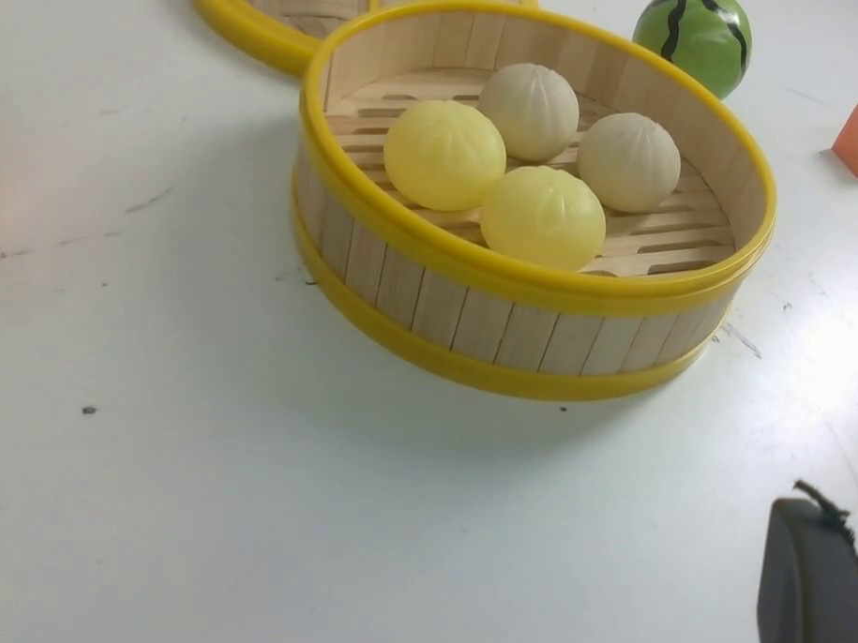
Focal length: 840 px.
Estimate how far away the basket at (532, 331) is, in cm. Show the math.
True span ≈ 19.4 cm
Edge pixels: (302, 129), (745, 277)
Span in the image = √((745 − 302)² + (277 − 129)²) = 467 px
Distance = focal length × true span ÷ span in the image = 840 × 19.4 ÷ 467 = 34.9 cm
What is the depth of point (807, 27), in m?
0.786
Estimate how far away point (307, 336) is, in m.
0.348
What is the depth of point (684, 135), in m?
0.461
